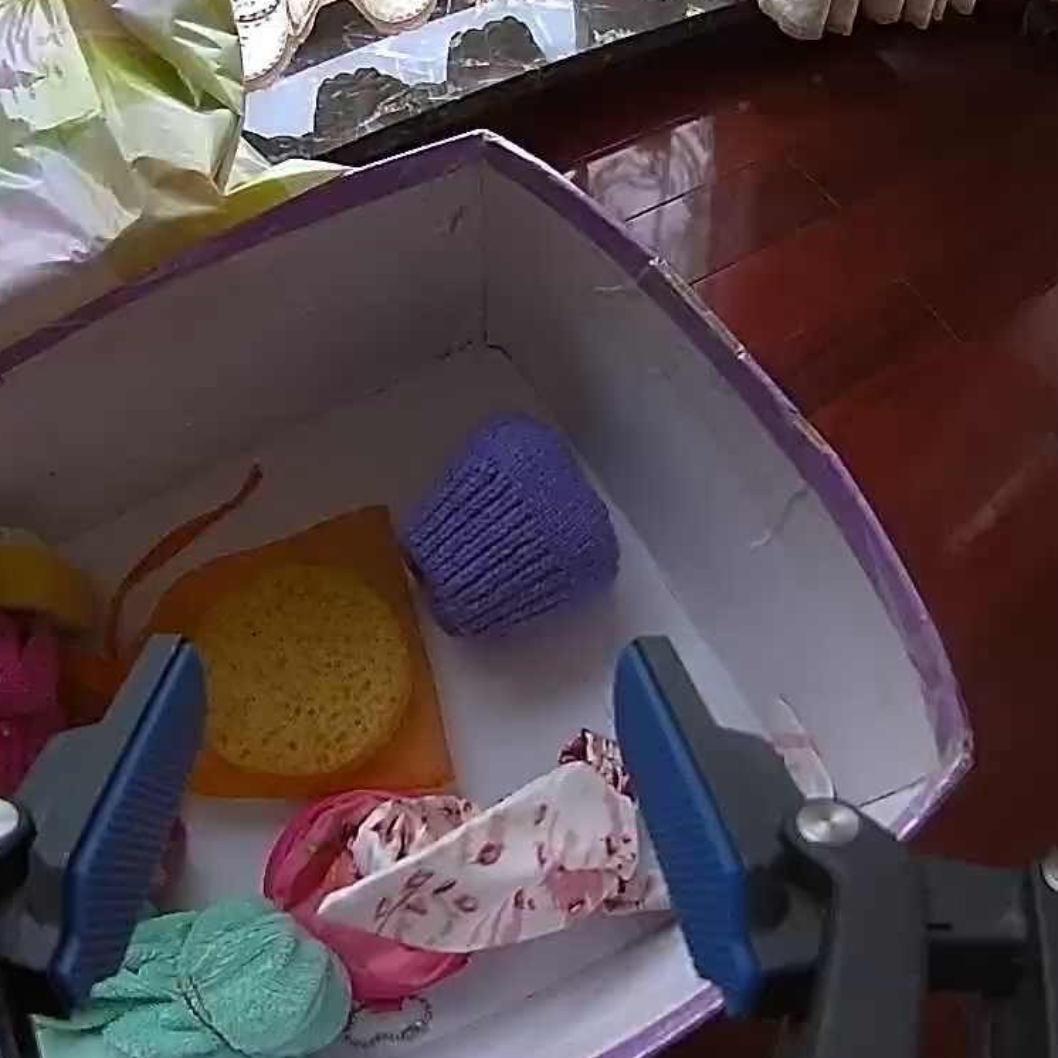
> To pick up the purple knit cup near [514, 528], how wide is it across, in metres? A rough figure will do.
Roughly 0.06 metres.
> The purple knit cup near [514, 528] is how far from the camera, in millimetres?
Roughly 268 millimetres.
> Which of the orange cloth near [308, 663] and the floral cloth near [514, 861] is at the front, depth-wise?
The floral cloth.
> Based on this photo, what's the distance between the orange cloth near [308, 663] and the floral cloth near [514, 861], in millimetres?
Roughly 102 millimetres.
